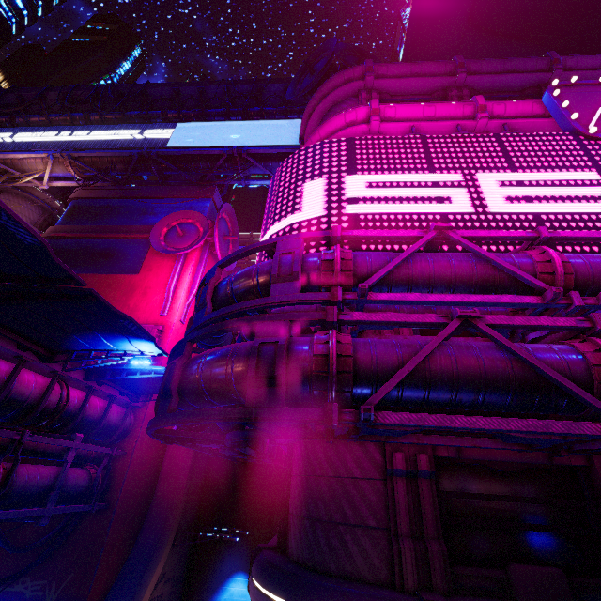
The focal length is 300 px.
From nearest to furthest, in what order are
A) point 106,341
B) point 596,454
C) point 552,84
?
point 596,454 → point 106,341 → point 552,84

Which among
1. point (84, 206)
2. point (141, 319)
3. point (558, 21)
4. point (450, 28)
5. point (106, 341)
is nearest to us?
point (106, 341)

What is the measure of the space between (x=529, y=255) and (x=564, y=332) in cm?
201

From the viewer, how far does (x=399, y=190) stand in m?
10.6

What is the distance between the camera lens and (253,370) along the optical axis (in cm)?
575

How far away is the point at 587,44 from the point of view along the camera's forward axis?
102 feet

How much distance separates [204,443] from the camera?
10.3 metres

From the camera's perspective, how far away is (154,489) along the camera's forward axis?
17.1 meters

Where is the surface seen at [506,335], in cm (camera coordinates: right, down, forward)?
(536, 92, 781)

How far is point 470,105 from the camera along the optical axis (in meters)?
14.6

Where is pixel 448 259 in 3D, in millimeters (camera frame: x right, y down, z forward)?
(3591, -992, 7297)

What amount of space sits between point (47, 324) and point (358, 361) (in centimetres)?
911

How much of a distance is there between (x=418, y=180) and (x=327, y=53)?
1746cm

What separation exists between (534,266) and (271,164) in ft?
79.3

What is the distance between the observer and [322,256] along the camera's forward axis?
7.57 meters

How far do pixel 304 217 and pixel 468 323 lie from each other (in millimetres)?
6673

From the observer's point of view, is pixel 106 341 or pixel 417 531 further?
pixel 106 341

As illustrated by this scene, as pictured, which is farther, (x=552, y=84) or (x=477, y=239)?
(x=552, y=84)

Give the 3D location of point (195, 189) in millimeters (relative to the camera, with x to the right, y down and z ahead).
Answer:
(-9081, -9651, 26062)

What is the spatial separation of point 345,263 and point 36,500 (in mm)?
13787

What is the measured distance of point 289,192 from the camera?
11836mm

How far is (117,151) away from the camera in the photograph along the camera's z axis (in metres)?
26.5

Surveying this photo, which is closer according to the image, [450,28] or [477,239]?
[477,239]
